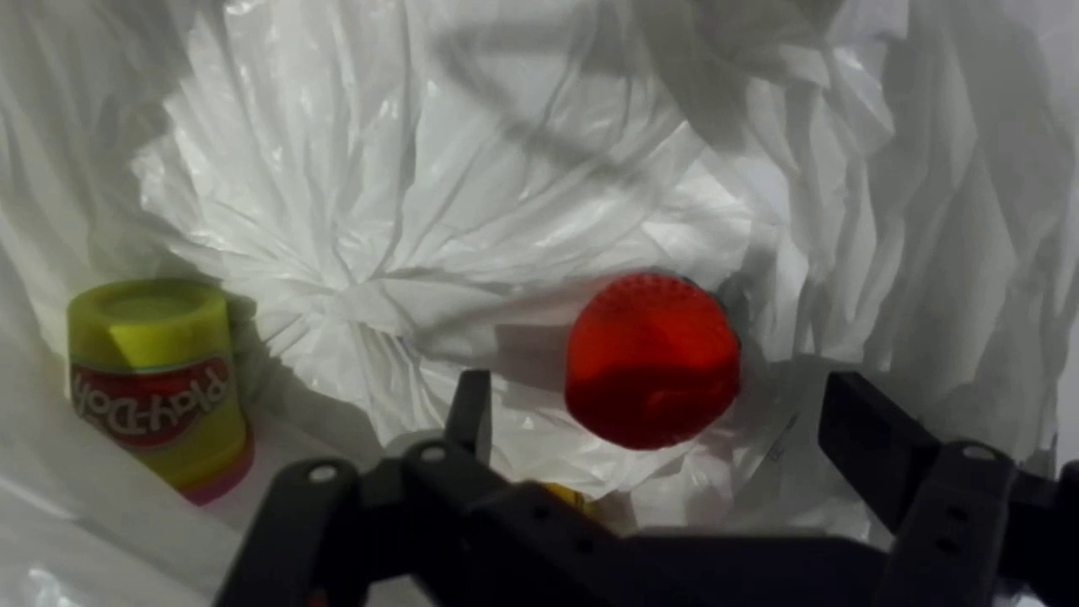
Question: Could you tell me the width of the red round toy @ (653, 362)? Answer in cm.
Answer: 4.4 centimeters

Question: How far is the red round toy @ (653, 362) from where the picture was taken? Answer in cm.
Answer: 15.0 centimeters

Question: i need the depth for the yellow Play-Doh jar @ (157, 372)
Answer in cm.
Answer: 16.3 centimeters

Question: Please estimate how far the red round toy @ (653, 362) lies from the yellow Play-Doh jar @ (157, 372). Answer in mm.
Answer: 129 millimeters

